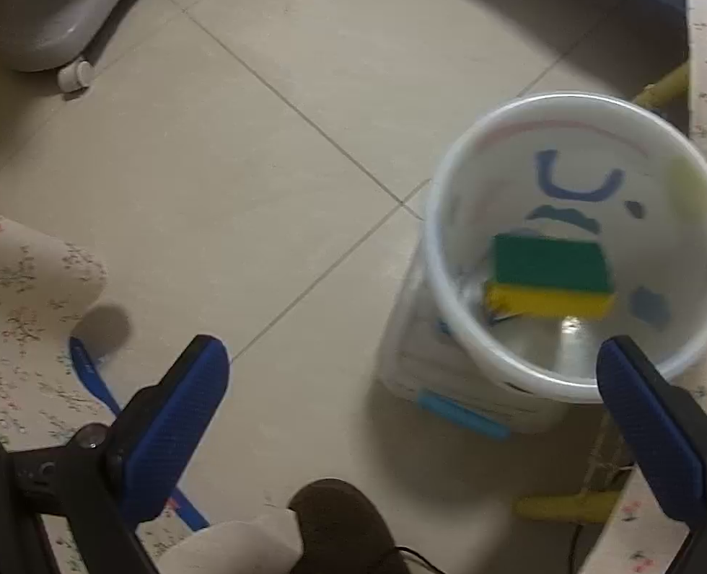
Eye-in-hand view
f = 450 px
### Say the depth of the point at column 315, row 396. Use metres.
Somewhere near 0.501 m.

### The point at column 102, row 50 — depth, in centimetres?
68.1 cm from the camera.

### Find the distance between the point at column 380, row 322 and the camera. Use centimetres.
Looks like 51.7 cm.

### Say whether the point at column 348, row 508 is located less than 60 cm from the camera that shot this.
yes

